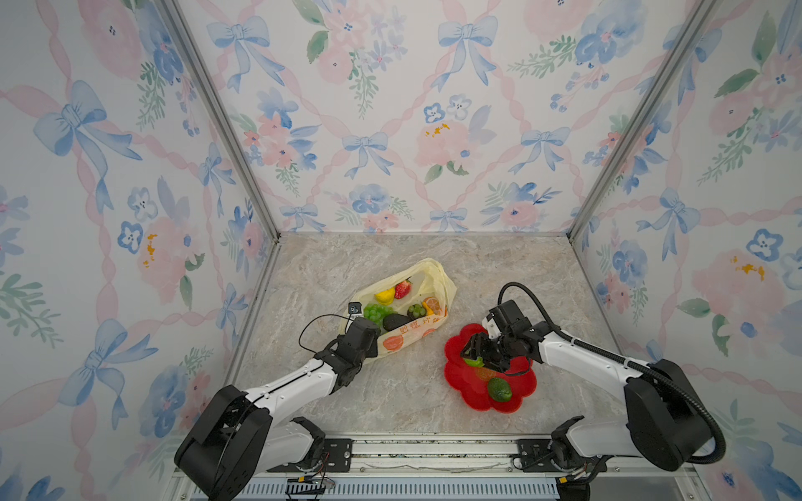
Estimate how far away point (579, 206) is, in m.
1.16
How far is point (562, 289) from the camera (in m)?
1.06
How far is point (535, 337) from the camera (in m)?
0.62
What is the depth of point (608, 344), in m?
0.94
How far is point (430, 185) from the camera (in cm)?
109.9
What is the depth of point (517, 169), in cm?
105.2
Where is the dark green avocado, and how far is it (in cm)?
(498, 387), 80.2 cm
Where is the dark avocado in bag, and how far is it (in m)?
(391, 321), 0.935 m
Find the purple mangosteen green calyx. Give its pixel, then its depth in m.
(416, 311), 0.949 m
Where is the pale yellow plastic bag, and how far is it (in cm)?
(403, 308), 101.8 cm
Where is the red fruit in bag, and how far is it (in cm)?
(402, 289), 102.0 cm
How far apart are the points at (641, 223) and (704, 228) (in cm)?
17.1
